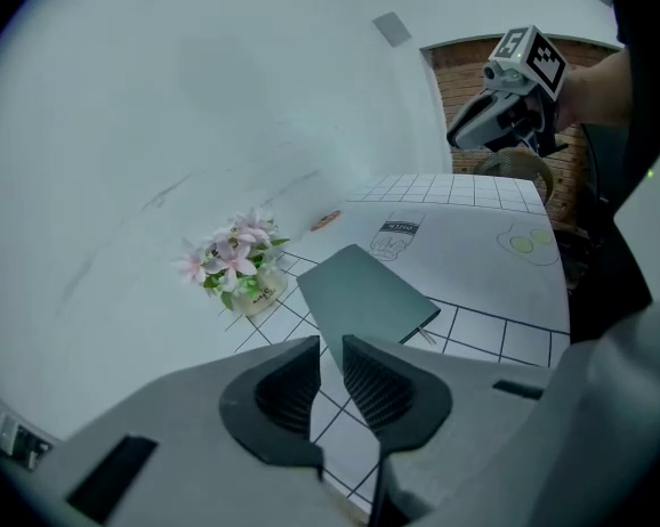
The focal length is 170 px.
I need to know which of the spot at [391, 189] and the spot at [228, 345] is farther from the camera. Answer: The spot at [391, 189].
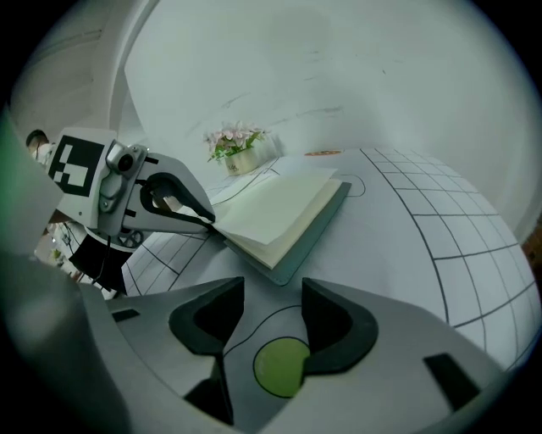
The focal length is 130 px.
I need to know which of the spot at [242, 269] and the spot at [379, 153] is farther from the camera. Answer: The spot at [379, 153].
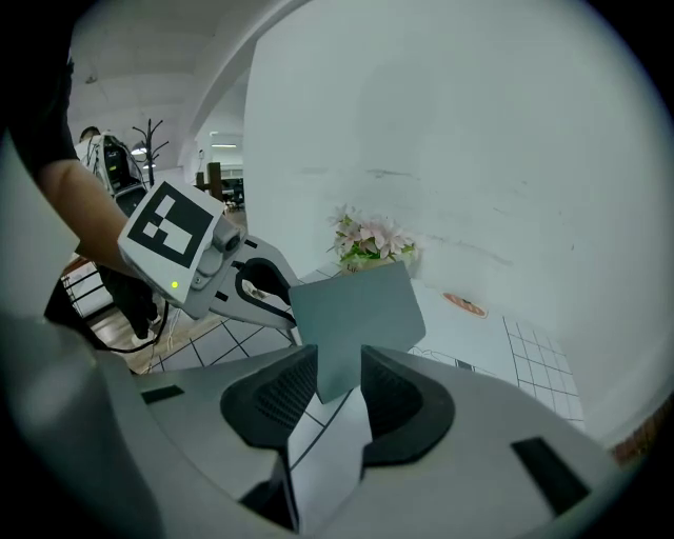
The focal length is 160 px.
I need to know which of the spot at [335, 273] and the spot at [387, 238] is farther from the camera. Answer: The spot at [335, 273].
